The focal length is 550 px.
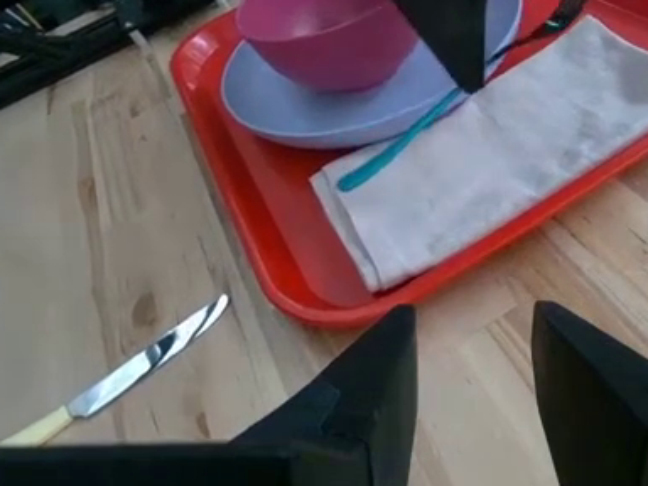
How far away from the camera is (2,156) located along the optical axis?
63.3cm

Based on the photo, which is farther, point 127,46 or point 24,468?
point 127,46

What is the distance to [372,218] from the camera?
1.101 feet

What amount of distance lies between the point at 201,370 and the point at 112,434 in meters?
0.057

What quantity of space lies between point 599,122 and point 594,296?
0.121 m

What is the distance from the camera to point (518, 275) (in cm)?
28.4

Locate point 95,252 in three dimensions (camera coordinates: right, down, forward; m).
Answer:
(-0.170, 0.007, 0.452)

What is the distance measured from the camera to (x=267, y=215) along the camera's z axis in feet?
1.277

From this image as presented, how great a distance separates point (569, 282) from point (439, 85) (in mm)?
202

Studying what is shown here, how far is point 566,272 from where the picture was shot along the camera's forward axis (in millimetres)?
273

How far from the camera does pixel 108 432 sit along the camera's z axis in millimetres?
327

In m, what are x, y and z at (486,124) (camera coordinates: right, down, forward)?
(0.109, -0.080, 0.354)

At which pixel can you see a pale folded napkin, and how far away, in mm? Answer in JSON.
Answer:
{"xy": [545, 137], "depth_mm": 326}

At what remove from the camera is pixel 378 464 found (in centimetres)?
6.6

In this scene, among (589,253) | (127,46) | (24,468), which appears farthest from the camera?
(127,46)

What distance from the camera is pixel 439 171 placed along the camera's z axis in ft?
1.129

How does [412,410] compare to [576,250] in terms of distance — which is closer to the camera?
[412,410]

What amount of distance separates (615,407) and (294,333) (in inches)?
10.46
